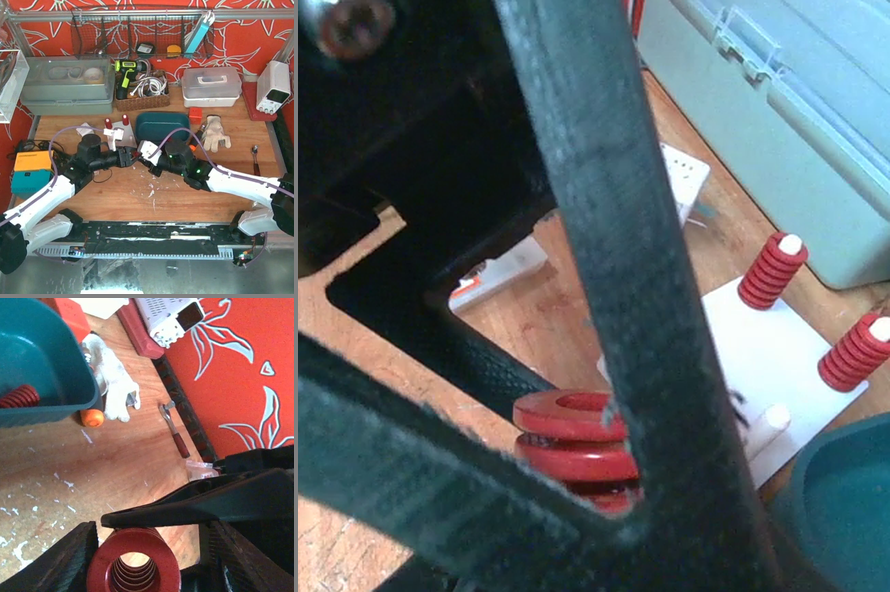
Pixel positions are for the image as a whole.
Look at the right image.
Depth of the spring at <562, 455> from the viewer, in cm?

Roughly 7.8 centimetres from the viewpoint.

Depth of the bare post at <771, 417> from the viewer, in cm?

Roughly 26.0 centimetres from the viewpoint.

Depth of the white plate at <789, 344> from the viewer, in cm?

Roughly 37.7 centimetres from the viewpoint.

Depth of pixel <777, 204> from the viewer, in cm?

Roughly 47.3 centimetres from the viewpoint.

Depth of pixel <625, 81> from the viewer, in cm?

Roughly 4.6 centimetres from the viewpoint.

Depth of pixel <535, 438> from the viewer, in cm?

Roughly 8.5 centimetres from the viewpoint.

